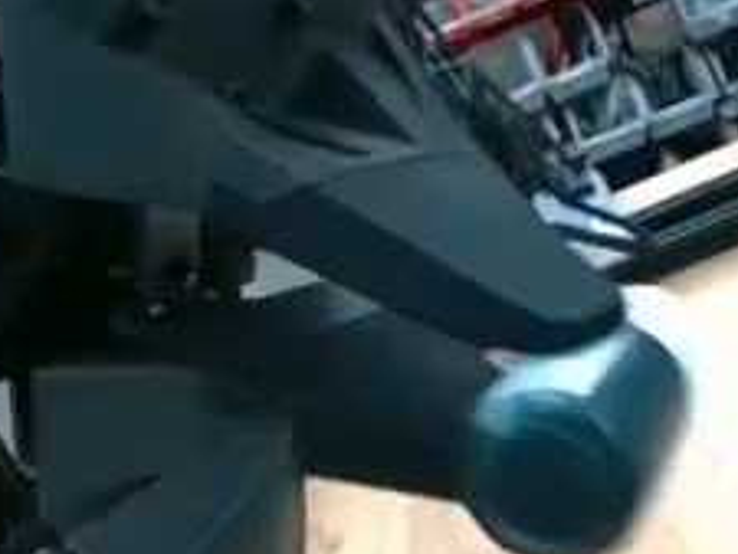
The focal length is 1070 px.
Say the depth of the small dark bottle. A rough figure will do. 10 cm
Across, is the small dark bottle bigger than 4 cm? no
